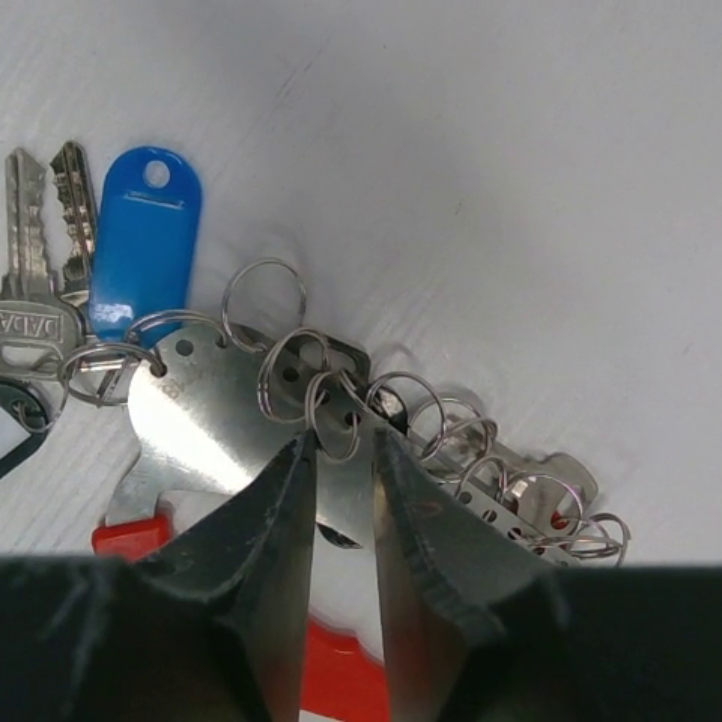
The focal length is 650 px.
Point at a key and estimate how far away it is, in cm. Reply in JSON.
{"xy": [69, 169], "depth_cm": 15.0}
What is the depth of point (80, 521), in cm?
17.6
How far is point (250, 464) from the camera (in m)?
0.173
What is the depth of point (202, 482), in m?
0.175
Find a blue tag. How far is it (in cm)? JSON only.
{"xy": [149, 203], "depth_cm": 15.0}
